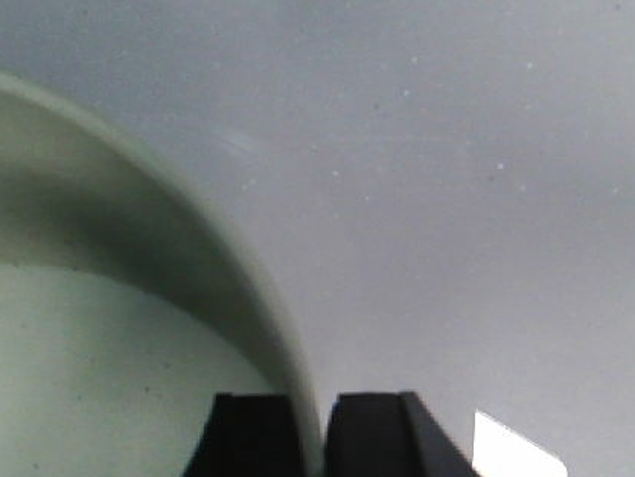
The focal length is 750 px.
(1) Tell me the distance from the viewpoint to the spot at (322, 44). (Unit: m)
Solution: Maybe 0.169 meters.
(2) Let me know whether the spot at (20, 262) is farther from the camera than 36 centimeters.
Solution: nope
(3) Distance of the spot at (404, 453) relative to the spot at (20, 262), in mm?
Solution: About 97 millimeters, straight-line.
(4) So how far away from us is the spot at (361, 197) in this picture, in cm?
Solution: 17.1 centimeters.
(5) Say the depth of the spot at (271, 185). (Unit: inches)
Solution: Roughly 6.8 inches from the viewpoint.
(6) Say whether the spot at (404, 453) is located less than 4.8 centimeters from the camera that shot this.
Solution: nope
